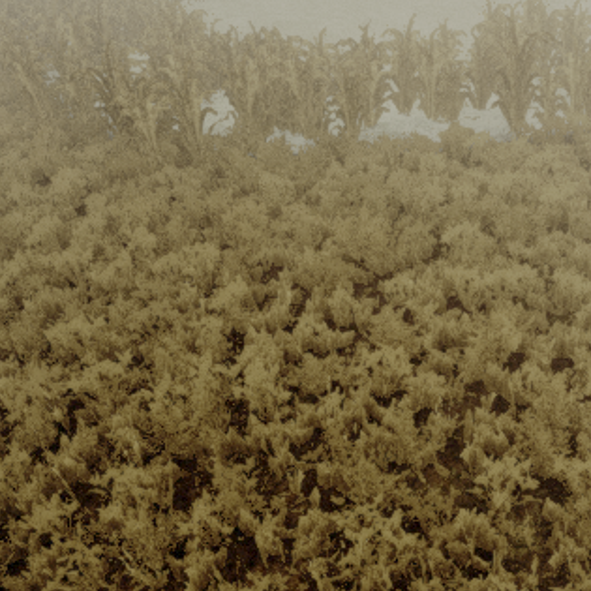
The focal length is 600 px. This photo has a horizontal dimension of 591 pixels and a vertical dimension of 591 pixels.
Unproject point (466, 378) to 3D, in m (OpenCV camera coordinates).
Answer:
(1.83, 0.87, 6.20)

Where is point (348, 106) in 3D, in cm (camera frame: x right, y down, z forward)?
(96, -332, 1033)

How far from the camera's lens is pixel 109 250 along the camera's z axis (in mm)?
8707

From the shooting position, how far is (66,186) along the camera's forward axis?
10.2m

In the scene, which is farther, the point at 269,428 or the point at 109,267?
the point at 109,267

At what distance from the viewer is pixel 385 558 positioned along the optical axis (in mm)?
4824

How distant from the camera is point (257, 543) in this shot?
511 cm

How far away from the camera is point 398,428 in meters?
5.35

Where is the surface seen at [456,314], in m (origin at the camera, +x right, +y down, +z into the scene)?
(1.91, 0.21, 6.83)

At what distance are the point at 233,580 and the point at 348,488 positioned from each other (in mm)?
1219

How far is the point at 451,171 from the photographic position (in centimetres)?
963

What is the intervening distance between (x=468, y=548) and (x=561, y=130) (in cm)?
753

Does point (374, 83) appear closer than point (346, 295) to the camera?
No

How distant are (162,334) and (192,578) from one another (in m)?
3.01

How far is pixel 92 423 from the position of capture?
6820 millimetres

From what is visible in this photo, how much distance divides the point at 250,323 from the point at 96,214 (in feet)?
11.8

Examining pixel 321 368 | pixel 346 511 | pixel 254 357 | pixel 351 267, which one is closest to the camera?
pixel 346 511

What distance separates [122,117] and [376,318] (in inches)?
263

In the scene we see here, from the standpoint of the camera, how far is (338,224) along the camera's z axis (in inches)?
324

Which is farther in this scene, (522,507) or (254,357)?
(254,357)

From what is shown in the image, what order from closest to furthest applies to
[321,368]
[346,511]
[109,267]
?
[346,511]
[321,368]
[109,267]

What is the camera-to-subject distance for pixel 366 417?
625cm

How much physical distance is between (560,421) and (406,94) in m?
8.54
